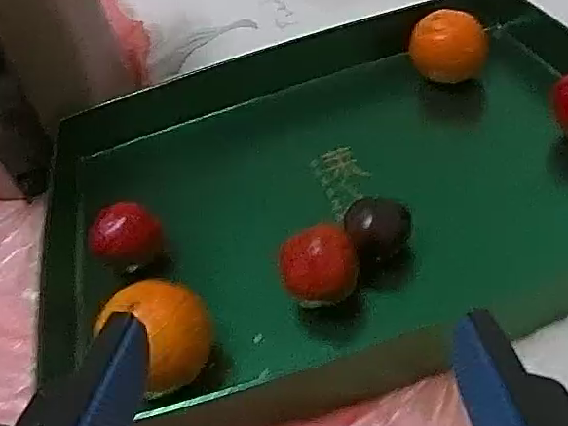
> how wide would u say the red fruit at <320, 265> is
The real-world width of the red fruit at <320, 265> is close to 3.0cm.
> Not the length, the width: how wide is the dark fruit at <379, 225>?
The dark fruit at <379, 225> has a width of 2.8cm.
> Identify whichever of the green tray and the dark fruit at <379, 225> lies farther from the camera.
Comparing the dark fruit at <379, 225> and the green tray, the more distant object is the green tray.
